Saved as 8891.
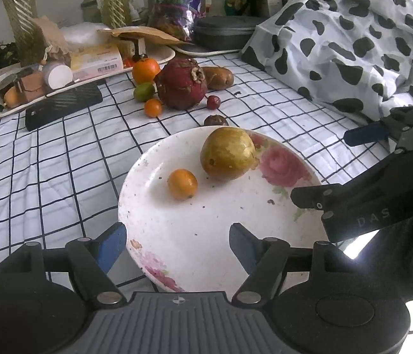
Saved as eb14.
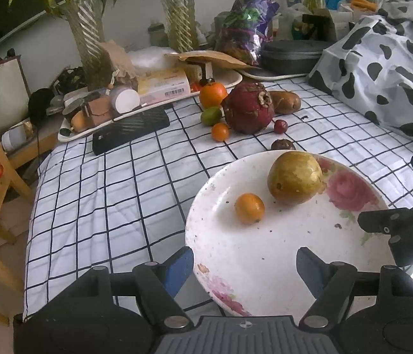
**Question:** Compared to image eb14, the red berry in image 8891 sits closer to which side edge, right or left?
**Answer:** left

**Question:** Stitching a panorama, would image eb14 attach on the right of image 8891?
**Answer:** no

